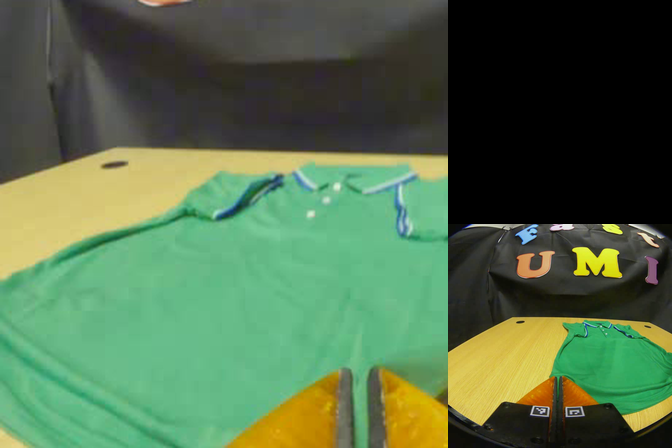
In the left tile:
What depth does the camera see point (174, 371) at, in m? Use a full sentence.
The camera is separated from point (174, 371) by 0.298m.

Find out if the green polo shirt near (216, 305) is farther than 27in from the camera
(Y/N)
N.

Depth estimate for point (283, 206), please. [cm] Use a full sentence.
The camera sees point (283, 206) at a depth of 54.8cm.

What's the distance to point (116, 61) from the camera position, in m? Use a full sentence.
The distance from the camera to point (116, 61) is 1.054m.

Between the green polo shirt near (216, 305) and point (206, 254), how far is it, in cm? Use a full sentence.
The direct distance between point (206, 254) and the green polo shirt near (216, 305) works out to 9.8cm.

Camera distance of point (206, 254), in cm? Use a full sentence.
The distance from the camera to point (206, 254) is 46.0cm.

